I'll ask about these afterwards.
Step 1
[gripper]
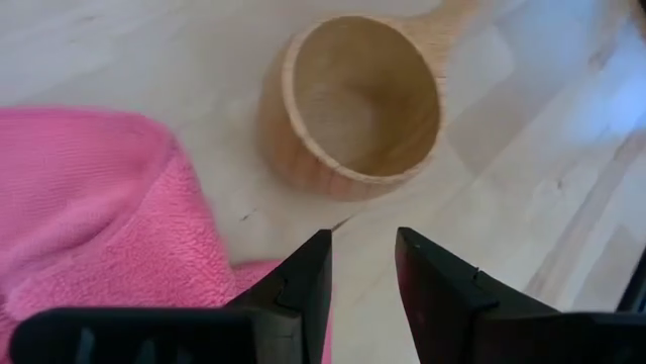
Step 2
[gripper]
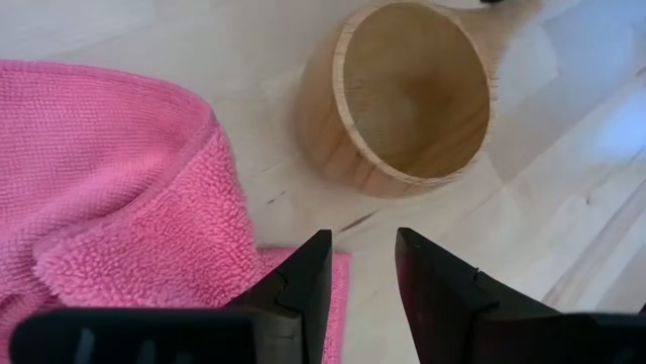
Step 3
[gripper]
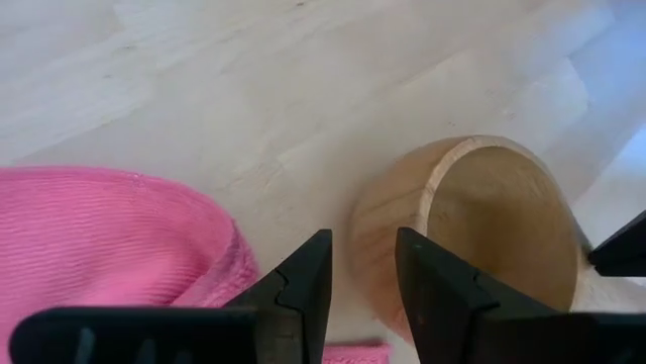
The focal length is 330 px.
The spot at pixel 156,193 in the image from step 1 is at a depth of 12 cm.
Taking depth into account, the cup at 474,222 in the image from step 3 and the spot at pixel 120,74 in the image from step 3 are 18 cm apart.
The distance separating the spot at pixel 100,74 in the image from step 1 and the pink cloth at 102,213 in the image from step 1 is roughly 8 cm.
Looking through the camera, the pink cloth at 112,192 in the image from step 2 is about 13 cm away.
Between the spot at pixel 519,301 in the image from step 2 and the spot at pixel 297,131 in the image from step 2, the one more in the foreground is the spot at pixel 519,301 in the image from step 2.
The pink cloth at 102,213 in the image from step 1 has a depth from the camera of 14 cm.
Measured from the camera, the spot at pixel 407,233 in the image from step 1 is 10 cm away.
